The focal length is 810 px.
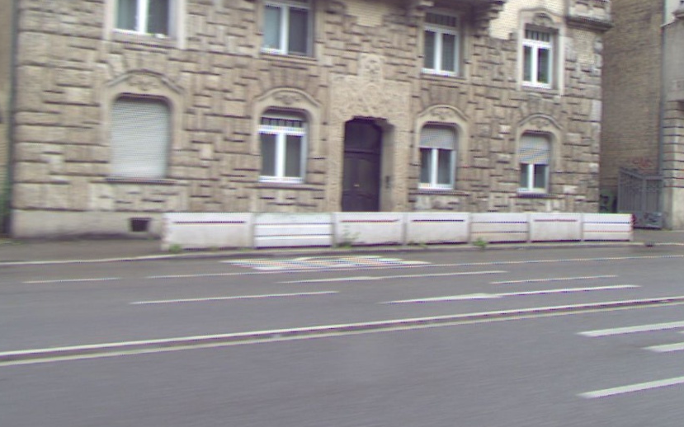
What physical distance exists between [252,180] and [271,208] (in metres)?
2.92

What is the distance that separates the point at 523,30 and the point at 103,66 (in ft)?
46.7

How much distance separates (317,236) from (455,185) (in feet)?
23.3

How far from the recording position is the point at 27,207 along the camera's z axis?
59.8 feet

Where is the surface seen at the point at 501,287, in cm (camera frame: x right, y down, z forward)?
(221, 99, 1151)

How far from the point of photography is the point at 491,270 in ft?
46.9

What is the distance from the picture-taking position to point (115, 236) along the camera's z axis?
18.9 metres

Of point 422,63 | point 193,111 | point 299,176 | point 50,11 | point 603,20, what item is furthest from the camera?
point 603,20

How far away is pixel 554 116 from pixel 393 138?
6589mm

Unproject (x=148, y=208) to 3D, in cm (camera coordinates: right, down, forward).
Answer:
(-479, -14, 1978)

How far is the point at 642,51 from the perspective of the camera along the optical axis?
3137 centimetres

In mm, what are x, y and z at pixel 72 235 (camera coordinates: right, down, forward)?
(-6308, 488, 18690)

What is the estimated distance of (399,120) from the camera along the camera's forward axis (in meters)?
23.7

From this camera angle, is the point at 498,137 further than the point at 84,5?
Yes

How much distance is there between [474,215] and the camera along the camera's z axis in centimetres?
2193

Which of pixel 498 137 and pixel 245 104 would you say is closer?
pixel 245 104

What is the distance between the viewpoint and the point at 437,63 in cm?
2495

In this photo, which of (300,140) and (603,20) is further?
(603,20)

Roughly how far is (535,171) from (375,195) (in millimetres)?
6336

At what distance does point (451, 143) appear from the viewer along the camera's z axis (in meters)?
25.2

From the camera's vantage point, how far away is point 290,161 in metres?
22.7

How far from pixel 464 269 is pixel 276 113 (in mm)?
9440

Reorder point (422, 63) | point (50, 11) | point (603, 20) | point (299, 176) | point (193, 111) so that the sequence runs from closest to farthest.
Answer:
1. point (50, 11)
2. point (193, 111)
3. point (299, 176)
4. point (422, 63)
5. point (603, 20)
